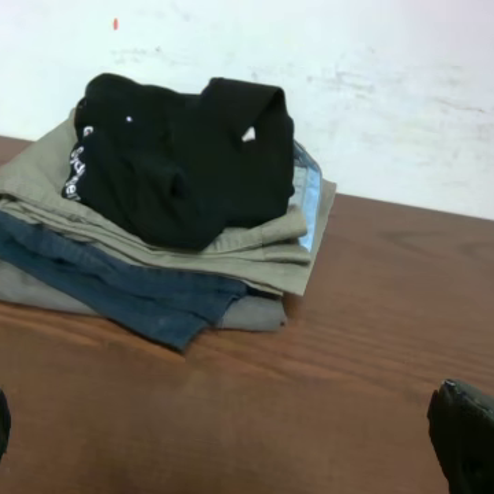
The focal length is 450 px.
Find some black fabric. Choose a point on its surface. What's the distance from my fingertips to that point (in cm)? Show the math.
Where the fingertips would meet: at (217, 405), depth ≈ 9.5 cm
Black fabric: at (170, 176), depth ≈ 33.7 cm
Forward = object depth − fingertip depth = 33.7 − 9.5 = 24.2 cm
Right of the fingertips ≈ -3.7 cm
Down from the fingertips ≈ -8.7 cm
Straight-line distance = √(forward² + right² + down²) = √(24.2² + (-3.7)² + (-8.7)²) = 26.0 cm
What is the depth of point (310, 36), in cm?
50.8
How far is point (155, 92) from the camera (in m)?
0.444
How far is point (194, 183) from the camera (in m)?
0.361
